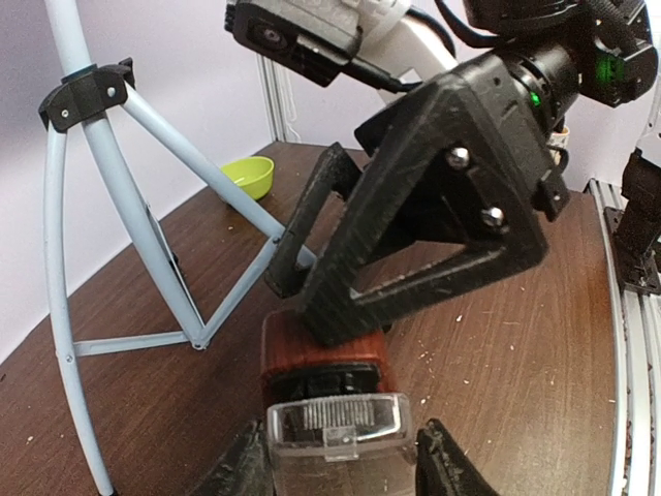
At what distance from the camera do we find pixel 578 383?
0.866ft

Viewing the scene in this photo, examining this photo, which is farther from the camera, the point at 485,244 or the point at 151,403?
the point at 151,403

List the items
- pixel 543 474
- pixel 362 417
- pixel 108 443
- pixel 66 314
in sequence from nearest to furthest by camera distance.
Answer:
pixel 362 417 → pixel 66 314 → pixel 543 474 → pixel 108 443

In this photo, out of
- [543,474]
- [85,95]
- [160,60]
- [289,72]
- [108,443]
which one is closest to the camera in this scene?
[85,95]

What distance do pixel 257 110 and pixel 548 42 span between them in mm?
740

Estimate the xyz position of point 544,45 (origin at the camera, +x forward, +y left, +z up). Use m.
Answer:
(0.127, -0.100, 0.104)

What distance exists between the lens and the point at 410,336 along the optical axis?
338 millimetres

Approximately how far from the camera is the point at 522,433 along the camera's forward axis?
0.242 metres

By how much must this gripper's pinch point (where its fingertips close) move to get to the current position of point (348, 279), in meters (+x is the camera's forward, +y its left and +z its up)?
(0.001, -0.001, 0.047)

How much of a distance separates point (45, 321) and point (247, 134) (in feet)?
1.890

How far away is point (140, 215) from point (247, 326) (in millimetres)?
184

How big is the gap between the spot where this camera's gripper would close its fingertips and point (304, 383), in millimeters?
21

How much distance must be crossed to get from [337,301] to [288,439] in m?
0.039

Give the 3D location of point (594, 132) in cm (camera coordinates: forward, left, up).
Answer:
(50.2, -47.8, 23.6)

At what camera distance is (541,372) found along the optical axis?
0.282 meters

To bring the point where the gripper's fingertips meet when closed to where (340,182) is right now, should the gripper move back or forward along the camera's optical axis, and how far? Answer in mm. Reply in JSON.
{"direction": "forward", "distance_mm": 74}

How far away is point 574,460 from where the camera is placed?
21.1 centimetres

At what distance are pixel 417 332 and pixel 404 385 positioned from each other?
63mm

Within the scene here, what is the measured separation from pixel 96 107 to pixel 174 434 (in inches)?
10.85

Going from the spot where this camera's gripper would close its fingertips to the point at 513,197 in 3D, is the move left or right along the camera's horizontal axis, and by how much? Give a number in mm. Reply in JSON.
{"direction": "right", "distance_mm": 50}

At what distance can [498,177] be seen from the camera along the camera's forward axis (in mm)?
90

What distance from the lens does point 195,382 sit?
314 mm

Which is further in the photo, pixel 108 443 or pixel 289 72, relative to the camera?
pixel 289 72

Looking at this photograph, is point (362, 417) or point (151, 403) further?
point (151, 403)

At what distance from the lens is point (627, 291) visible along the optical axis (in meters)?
0.335

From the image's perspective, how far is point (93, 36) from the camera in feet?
1.224

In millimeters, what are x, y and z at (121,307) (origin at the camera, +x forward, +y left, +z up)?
(403, 294, -65)
